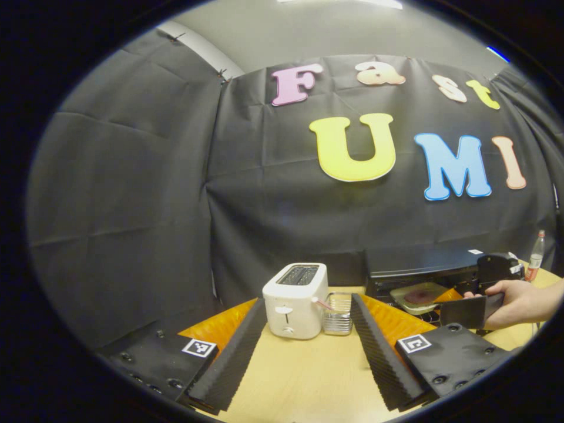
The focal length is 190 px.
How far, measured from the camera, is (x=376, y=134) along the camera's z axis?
0.633 meters

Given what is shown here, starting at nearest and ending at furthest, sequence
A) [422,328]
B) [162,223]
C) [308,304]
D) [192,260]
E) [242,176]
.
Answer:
[422,328] < [308,304] < [162,223] < [192,260] < [242,176]

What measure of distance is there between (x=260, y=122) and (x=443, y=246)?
97.8 centimetres

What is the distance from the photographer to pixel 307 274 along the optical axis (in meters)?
0.474

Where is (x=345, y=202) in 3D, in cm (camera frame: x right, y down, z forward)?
(24.0, -4.0, 67.8)

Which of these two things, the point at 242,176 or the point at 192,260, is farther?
the point at 242,176

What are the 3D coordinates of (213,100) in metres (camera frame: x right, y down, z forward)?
(-0.437, -0.762, 0.897)

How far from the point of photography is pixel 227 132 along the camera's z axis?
2.832 feet

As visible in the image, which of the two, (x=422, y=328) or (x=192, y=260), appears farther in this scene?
(x=192, y=260)

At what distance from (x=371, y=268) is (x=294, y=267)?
0.788 ft

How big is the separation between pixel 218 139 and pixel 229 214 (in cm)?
44.3

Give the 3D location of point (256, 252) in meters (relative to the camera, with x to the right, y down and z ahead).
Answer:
(-0.114, 0.204, 0.798)

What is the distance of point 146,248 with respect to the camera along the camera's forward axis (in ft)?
1.651

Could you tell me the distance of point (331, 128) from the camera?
709mm

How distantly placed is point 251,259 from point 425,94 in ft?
4.126

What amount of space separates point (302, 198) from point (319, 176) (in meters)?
0.118

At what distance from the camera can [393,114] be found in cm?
61.5

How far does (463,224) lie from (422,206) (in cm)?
22.2

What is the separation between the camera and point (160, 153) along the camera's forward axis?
0.602m

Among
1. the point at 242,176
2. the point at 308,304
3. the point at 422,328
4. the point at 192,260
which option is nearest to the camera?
the point at 422,328

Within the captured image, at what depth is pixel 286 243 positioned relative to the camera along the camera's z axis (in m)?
0.752

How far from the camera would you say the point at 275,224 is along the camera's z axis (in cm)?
76.5
